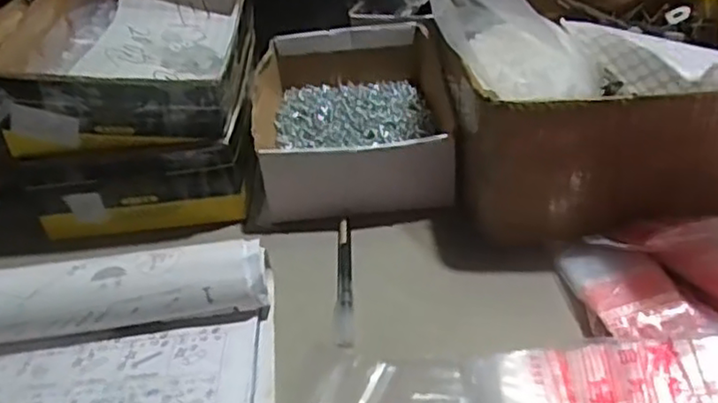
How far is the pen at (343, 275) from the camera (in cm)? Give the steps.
Edge pixels: (340, 220), (344, 347)
Physical span parallel to the image plane ≈ 9.3 cm
Span in pixels = √((344 - 340)² + (347 - 220)²) = 127 px
Focal length ≈ 670 px
Distance from the camera = focal length × physical span / span in pixels = 670 × 9.3 / 127 = 49.1 cm
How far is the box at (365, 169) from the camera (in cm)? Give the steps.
Edge pixels: (251, 122), (454, 122)
Physical span parallel to the image plane ≈ 19.5 cm
Span in pixels = 454 - 251 = 203 px
Distance from the camera = focal length × physical span / span in pixels = 670 × 19.5 / 203 = 64.4 cm
